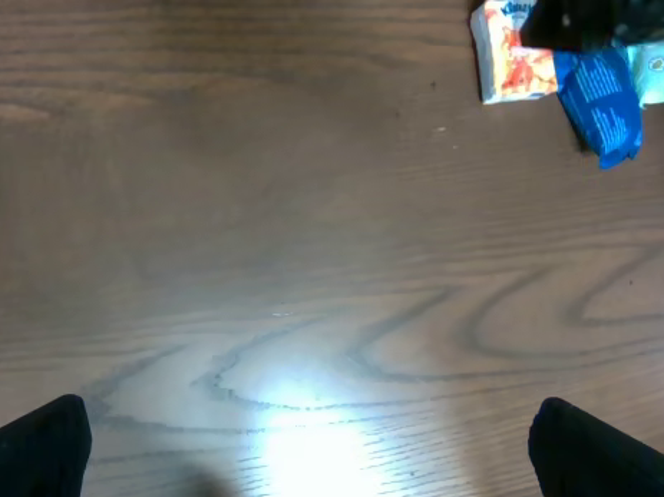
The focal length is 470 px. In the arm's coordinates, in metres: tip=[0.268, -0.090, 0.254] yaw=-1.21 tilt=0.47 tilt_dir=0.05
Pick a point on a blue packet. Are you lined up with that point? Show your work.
Blue packet: pixel (598, 98)
Spot straight below the gripper: (253, 297)
Error right in the picture ≈ 0.273 m
Error up in the picture ≈ 0.161 m
Picture right, in the arm's axes = (cos(yaw), sin(yaw)) = (cos(-1.21), sin(-1.21)) = (0.353, -0.936)
Picture up, in the arm's axes = (-sin(yaw), cos(yaw)) = (0.936, 0.353)
Move = error right * picture right + error up * picture up = 0.273 * (0.353, -0.936) + 0.161 * (0.936, 0.353) = (0.247, -0.199) m
New position = tip + move = (0.268, -0.090) + (0.247, -0.199) = (0.515, -0.289) m
Distance to move = sqrt(0.247^2 + (-0.199)^2) = 0.317 m
Lined up (within 0.02 m)? 0.317 >= 0.02, so no
